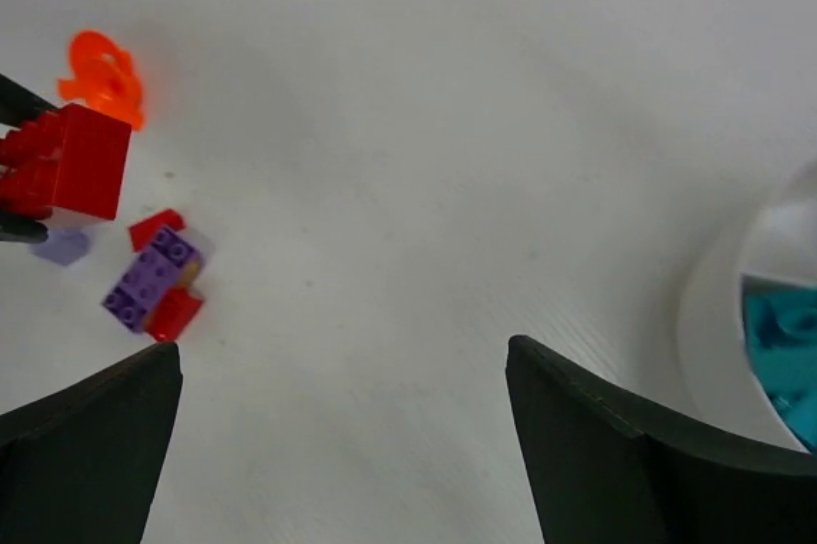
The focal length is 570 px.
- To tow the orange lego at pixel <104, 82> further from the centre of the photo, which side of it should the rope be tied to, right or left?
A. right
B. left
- B
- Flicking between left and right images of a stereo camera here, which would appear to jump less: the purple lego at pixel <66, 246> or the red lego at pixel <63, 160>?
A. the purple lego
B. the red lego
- A
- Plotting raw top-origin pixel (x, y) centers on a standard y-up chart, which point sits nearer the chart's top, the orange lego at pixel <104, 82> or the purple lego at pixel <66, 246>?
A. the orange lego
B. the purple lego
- B
